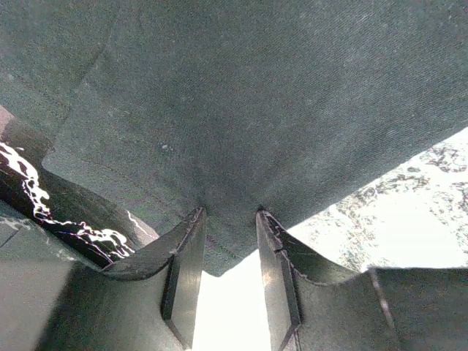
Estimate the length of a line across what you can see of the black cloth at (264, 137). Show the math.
Real size ≈ 18.4 cm
Edges: (50, 137), (445, 137)
Apparent size = 445 - 50 = 395 px
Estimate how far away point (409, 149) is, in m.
0.113
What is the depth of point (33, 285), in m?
0.033
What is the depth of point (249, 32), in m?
0.103
